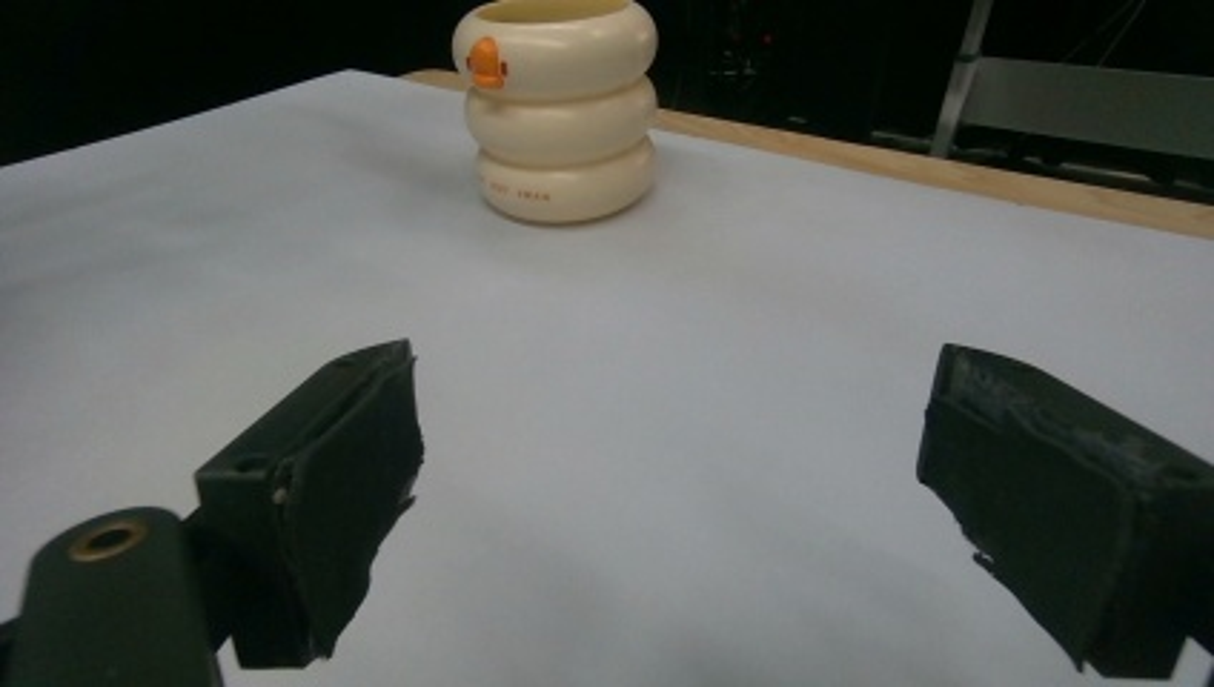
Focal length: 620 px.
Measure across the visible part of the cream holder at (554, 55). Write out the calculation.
True size ~ 9.6 cm
Edge pixels: (465, 111), (654, 111)
Size in pixels = 654 - 465 = 189 px
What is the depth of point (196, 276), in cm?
31.0
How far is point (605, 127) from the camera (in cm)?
30.5
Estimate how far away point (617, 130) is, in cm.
31.0
